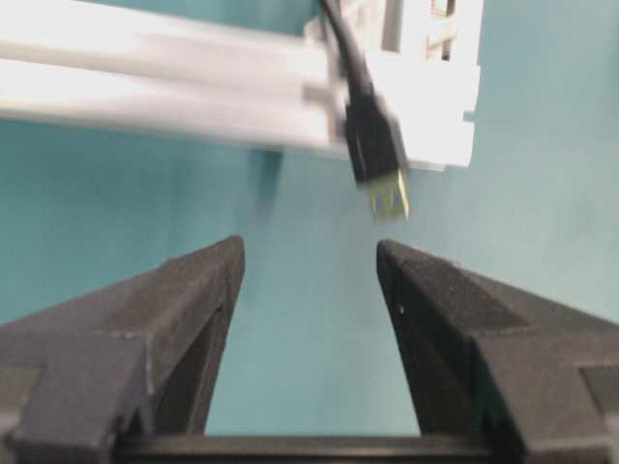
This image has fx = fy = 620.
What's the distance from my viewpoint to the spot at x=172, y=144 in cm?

21.6 centimeters

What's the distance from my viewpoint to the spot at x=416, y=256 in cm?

14.5 centimeters

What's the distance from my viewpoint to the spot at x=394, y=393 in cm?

24.2 centimeters

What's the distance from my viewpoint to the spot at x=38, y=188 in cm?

20.7 centimeters

